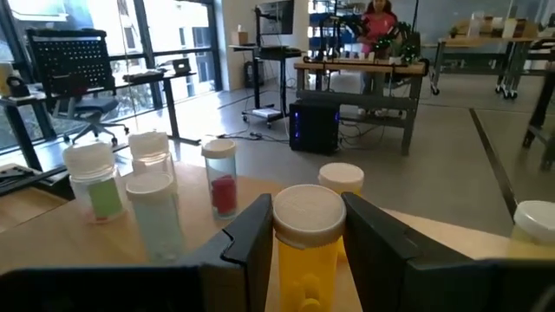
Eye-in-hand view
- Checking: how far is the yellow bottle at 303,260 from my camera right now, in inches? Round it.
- 4 in
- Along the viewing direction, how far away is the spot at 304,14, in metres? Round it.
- 4.67 m
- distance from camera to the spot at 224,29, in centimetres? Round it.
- 494 cm
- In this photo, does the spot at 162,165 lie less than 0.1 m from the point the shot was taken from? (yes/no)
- no
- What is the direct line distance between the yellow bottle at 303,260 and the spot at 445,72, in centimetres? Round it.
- 646 cm
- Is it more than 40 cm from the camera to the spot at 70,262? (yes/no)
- no
